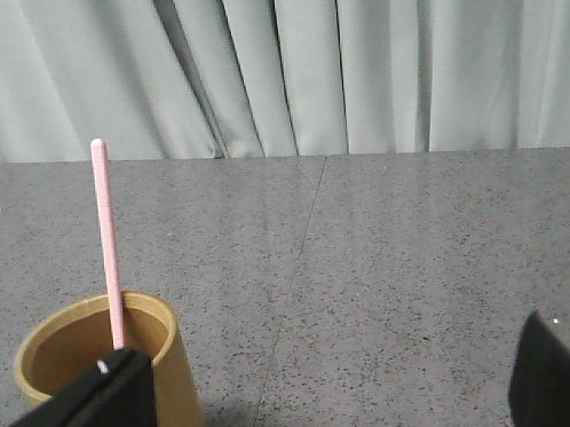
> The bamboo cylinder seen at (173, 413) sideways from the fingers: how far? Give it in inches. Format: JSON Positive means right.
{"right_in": -3.2}
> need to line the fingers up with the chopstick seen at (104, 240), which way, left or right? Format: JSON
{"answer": "left"}
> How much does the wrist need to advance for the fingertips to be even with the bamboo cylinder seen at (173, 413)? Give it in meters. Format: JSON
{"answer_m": 0.148}
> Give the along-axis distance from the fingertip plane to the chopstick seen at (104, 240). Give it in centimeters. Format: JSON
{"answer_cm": 19.6}
